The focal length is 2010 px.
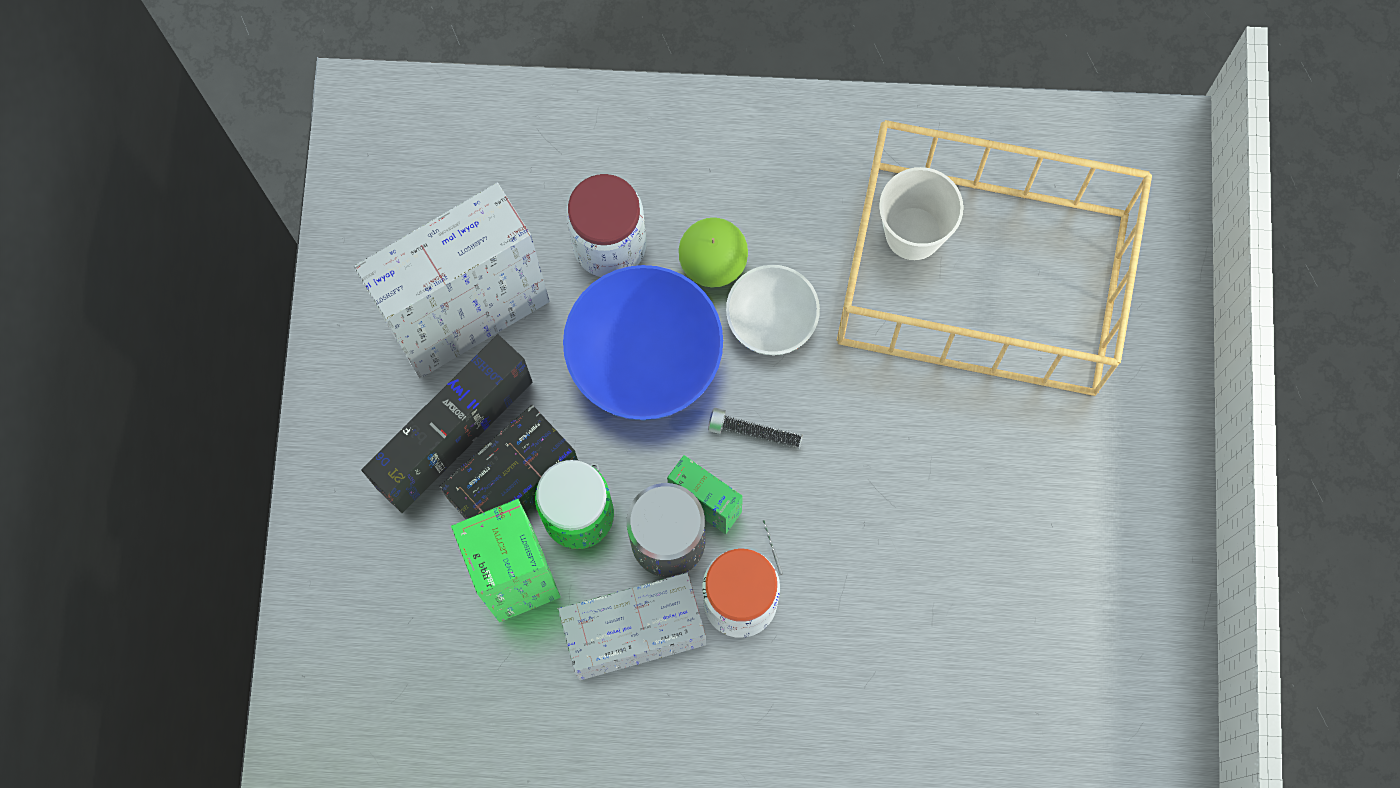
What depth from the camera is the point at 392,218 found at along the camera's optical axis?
208.1 cm

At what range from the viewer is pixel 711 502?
1.917 m

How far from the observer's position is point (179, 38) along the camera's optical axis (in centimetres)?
294.3

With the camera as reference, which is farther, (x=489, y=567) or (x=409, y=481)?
(x=409, y=481)

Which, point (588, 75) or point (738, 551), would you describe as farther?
point (588, 75)

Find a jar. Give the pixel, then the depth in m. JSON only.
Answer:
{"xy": [574, 504], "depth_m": 1.897}

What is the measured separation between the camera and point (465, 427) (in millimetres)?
1959

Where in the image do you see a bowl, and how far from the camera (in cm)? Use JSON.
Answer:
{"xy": [643, 342], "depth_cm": 204.1}

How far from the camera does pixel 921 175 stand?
2012 millimetres

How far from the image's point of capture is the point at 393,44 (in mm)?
2937

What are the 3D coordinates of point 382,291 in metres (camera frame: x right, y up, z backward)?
(-0.291, 0.094, -1.838)

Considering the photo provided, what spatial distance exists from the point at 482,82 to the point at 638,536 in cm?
54.6

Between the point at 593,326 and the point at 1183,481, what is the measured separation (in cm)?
61.1

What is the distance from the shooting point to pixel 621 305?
6.679 feet

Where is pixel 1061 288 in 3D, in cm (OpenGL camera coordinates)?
(37.0, 10.8, -205.6)

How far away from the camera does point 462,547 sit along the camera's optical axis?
180.3 cm

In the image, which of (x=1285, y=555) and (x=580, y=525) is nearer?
(x=580, y=525)

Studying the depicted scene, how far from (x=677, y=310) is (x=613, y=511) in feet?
0.709

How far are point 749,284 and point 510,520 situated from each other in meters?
0.393
